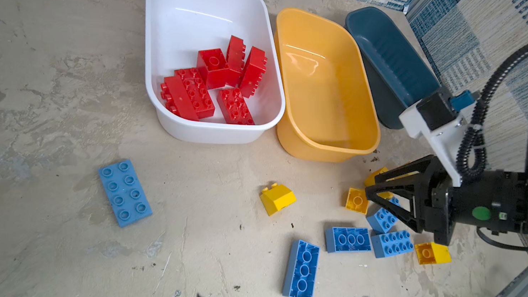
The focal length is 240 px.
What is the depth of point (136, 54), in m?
0.33
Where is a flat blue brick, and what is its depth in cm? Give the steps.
Location: (125, 193)
Edge pixels: (113, 164), (136, 221)
Size in the image = √((136 − 113)² + (221 − 164)²) = 61 px
Real size ≈ 6.4 cm
Distance = focal length × real size ÷ size in the image = 240 × 6.4 ÷ 61 = 25.2 cm
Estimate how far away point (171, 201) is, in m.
0.28
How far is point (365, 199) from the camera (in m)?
0.38
